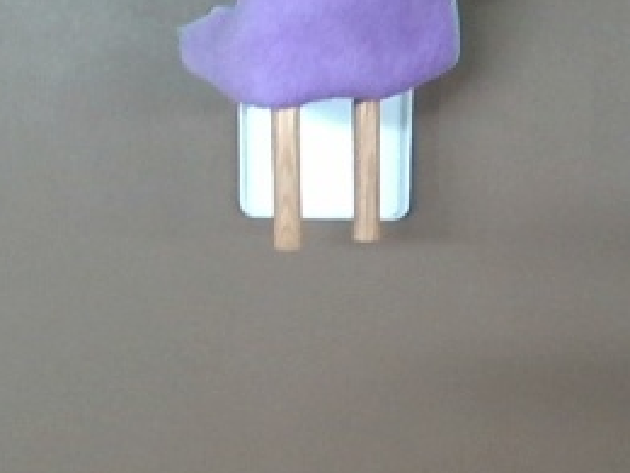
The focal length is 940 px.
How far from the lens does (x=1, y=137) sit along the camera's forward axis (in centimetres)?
60.7

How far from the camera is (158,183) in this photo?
603 mm

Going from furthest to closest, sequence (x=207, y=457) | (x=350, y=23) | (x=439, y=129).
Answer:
(x=207, y=457), (x=439, y=129), (x=350, y=23)

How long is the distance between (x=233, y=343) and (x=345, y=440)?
9.7 centimetres

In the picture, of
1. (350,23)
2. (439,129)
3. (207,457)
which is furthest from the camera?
(207,457)

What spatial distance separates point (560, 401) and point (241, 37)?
31.6cm

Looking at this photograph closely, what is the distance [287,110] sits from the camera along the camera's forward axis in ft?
1.517

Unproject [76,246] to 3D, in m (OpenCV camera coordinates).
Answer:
(-0.149, 0.007, 0.612)

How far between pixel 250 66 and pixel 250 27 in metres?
0.018

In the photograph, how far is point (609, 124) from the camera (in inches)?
22.73

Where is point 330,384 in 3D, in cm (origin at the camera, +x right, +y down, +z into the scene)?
(1.1, 9.7, 61.1)

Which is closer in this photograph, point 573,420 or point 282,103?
point 282,103

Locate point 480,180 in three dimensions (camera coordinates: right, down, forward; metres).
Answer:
(0.105, -0.034, 0.588)

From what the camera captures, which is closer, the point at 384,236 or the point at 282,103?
the point at 282,103

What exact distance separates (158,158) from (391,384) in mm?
205

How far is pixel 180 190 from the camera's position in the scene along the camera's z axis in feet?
1.977

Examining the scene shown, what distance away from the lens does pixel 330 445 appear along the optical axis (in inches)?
24.27

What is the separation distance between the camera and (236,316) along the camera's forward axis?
611 mm

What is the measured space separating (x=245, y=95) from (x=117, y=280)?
0.661 feet

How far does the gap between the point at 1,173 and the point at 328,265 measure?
21.1 centimetres

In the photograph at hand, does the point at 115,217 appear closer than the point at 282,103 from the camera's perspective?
No

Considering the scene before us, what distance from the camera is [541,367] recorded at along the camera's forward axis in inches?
23.60

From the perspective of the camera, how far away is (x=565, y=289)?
1.944 ft
